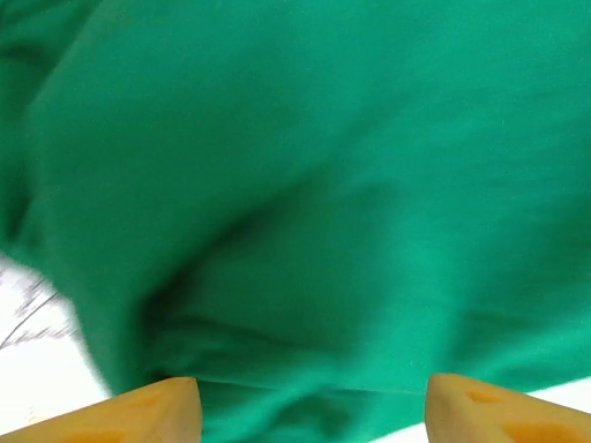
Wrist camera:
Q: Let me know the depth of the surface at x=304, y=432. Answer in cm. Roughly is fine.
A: Approximately 20 cm.
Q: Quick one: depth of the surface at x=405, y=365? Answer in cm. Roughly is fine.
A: Estimated at 19 cm.
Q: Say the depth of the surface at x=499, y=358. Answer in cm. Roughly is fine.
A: Approximately 20 cm.
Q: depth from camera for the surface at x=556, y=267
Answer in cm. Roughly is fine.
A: Approximately 20 cm.
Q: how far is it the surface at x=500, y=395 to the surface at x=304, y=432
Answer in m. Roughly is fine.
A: That's roughly 0.14 m.
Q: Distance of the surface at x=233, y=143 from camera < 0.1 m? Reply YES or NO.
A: NO
